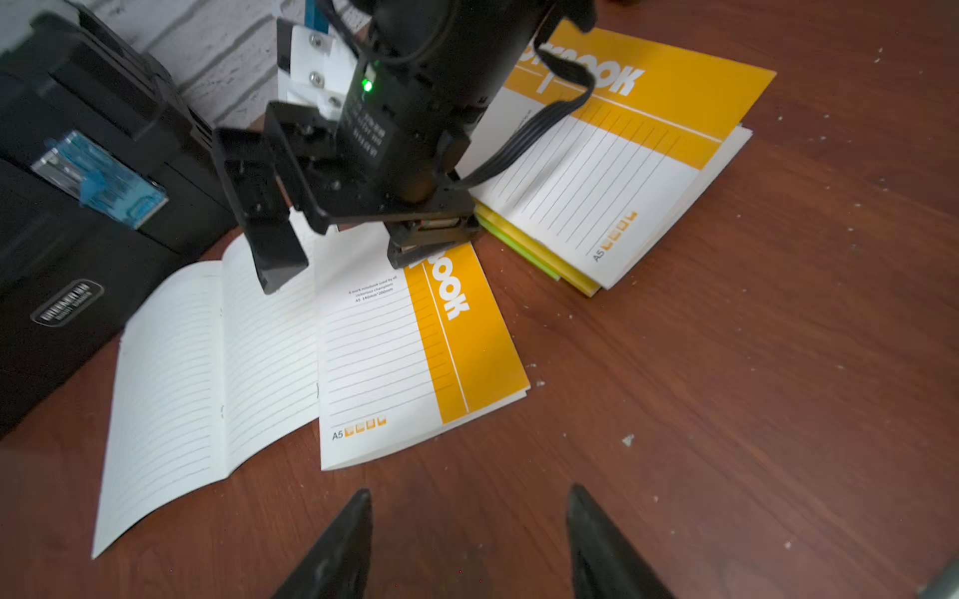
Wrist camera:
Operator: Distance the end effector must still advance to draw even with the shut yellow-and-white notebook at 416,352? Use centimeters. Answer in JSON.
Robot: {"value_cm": 14.8}
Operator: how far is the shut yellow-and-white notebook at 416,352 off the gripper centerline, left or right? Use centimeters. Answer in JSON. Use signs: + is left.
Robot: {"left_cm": 4.2}
